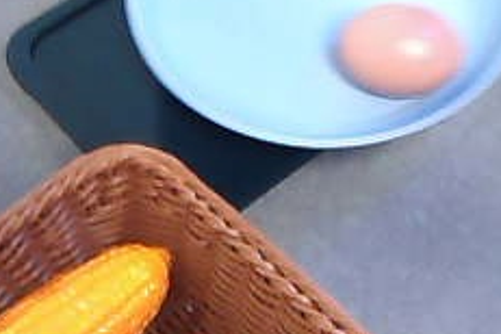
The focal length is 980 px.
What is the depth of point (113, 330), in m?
0.426
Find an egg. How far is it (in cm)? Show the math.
Location: (397, 50)
Opposite edges: (339, 50), (463, 50)
Span in the image = 463 - 339 = 124 px
Physical span: about 6.7 cm
Distance from the camera = focal length * physical span / span in the image = 980 * 6.7 / 124 = 53.0 cm
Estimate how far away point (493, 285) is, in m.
0.491
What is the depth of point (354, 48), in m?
0.535
